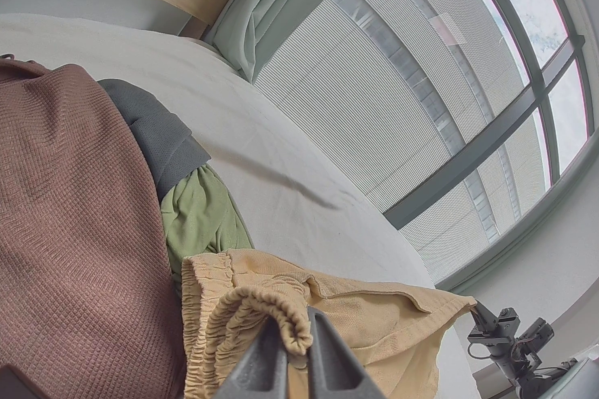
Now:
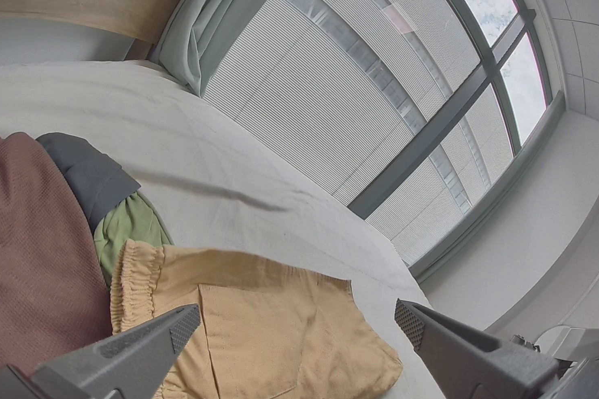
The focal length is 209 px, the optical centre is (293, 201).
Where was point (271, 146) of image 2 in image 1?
[316, 143]
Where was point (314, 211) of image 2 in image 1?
[359, 214]
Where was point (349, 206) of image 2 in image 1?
[385, 214]
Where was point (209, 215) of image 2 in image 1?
[273, 203]
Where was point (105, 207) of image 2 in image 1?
[177, 173]
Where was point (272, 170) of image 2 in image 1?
[321, 167]
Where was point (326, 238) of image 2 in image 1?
[372, 244]
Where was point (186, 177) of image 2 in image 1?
[250, 159]
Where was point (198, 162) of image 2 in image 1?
[259, 146]
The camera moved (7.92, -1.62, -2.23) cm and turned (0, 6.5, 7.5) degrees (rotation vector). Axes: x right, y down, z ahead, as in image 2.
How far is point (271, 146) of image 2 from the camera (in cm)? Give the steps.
Match in image 1: (316, 143)
Lens distortion: small
With the camera's turn undone = (316, 143) rotated by (0, -6.5, -7.5) degrees = (285, 142)
Disparity in x = 285 − 271 = 14 px
Pixels from centre = 285 − 293 = -8 px
Depth = (focal length × move right − pixels from centre × move ahead) ÷ disparity = (209 × 7.92 − (-8) × (-2.23)) ÷ 14 = (1655.28 − 17.84) ÷ 14 = 1637.44 ÷ 14 = 117.0 cm
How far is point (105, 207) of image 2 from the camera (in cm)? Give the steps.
Match in image 1: (177, 173)
Lens distortion: too large to triangulate
Depth by eye ≈ 17.5 cm
